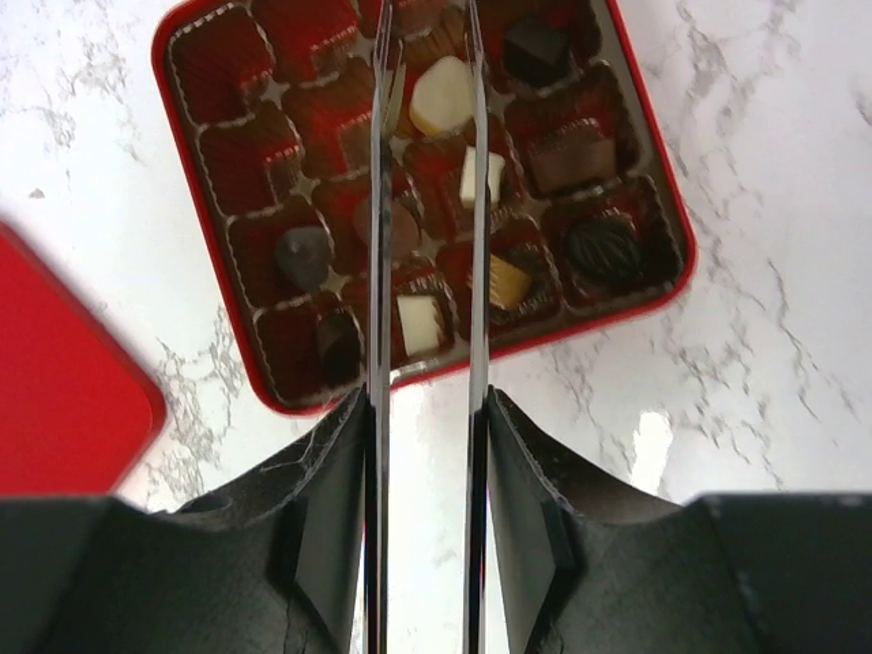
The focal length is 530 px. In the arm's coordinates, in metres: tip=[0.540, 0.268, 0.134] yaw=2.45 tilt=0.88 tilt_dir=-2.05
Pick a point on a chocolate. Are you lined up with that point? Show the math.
Chocolate: pixel (534, 47)
Going straight down, the gripper lands at: (487, 368)
Offset right in the image ~ 0.027 m
Offset up in the image ~ 0.132 m
Image right, in the arm's axes = (cos(yaw), sin(yaw)) = (cos(2.45), sin(2.45)) = (-0.770, 0.638)
Image up, in the arm's axes = (-sin(yaw), cos(yaw)) = (-0.638, -0.770)
Move = offset right * image right + offset up * image up = 0.027 * (-0.770, 0.638) + 0.132 * (-0.638, -0.770) = (-0.105, -0.084) m
Target = tip + move = (0.540, 0.268) + (-0.105, -0.084) = (0.435, 0.184) m
Length of the move = sqrt((-0.105)**2 + (-0.084)**2) = 0.134 m
Lined up (within 0.02 m)? 0.134 >= 0.02, so no
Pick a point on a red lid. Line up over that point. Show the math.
Red lid: pixel (83, 409)
Going straight down, the gripper lands at: (487, 368)
Offset right in the image ~ -0.247 m
Offset up in the image ~ -0.028 m
Image right, in the arm's axes = (cos(yaw), sin(yaw)) = (cos(2.45), sin(2.45)) = (-0.770, 0.638)
Image up, in the arm's axes = (-sin(yaw), cos(yaw)) = (-0.638, -0.770)
Move = offset right * image right + offset up * image up = -0.247 * (-0.770, 0.638) + (-0.028) * (-0.638, -0.770) = (0.208, -0.136) m
Target = tip + move = (0.540, 0.268) + (0.208, -0.136) = (0.748, 0.132) m
Length of the move = sqrt(0.208**2 + (-0.136)**2) = 0.249 m
Lined up before the move (within 0.02 m)? 0.249 >= 0.02, so no
